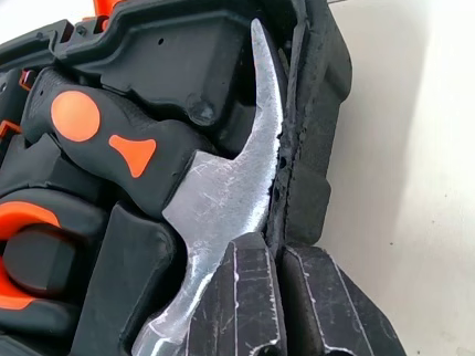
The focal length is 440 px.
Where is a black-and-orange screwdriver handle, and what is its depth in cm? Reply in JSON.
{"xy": [140, 153], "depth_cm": 14.2}
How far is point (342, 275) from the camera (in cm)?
8.1
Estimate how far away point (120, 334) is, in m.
0.132
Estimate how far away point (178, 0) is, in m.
0.147
